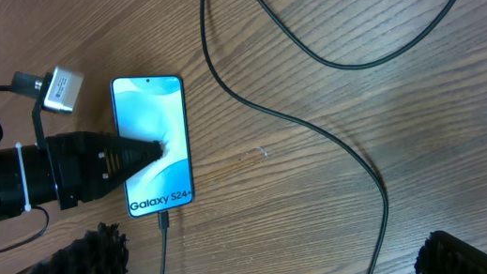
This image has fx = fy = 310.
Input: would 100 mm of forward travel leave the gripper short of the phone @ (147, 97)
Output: Yep
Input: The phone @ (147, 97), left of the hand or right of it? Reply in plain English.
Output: Relative to the gripper, the phone @ (147, 97) is on the left.
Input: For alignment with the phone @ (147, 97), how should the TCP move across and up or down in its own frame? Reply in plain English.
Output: In the gripper frame, pointing the fingers straight at the phone @ (147, 97) calls for a shift of 152 mm to the left and 35 mm down.
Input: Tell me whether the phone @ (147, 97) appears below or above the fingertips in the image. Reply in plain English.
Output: The phone @ (147, 97) appears above the fingertips in the image.
